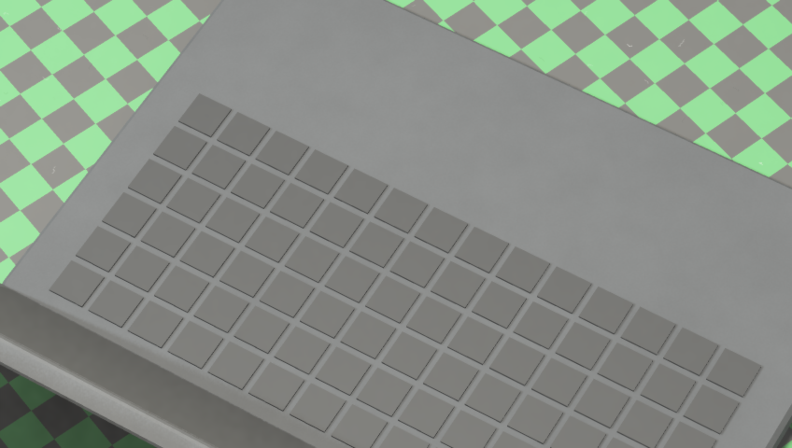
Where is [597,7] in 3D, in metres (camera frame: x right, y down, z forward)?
(0.086, -0.093, 1.280)

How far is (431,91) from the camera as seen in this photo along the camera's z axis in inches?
48.95

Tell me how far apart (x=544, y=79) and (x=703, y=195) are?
0.283 feet

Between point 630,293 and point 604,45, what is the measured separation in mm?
132

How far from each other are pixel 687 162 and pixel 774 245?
2.05 inches

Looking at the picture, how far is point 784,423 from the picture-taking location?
45.47 inches

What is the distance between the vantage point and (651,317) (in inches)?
46.44

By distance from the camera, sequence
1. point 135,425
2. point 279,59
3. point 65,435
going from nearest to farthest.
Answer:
point 135,425 < point 65,435 < point 279,59

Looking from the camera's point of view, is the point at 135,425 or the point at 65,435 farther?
the point at 65,435

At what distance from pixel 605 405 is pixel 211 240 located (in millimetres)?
175

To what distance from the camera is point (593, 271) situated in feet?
3.915

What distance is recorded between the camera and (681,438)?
1150mm

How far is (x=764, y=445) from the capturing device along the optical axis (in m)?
1.148

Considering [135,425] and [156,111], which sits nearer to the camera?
[135,425]

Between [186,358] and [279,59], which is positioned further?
[279,59]

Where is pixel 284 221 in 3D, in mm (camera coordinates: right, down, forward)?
(-45, -1, 1210)

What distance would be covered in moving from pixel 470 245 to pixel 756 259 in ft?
0.378

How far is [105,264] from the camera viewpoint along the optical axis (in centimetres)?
120.1

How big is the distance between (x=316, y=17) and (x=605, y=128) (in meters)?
0.135

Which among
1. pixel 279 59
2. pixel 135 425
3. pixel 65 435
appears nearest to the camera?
pixel 135 425

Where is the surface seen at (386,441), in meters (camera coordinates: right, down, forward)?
(-0.004, 0.084, 1.153)

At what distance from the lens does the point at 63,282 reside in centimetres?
119.7

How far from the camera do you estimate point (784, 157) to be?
1.235 m
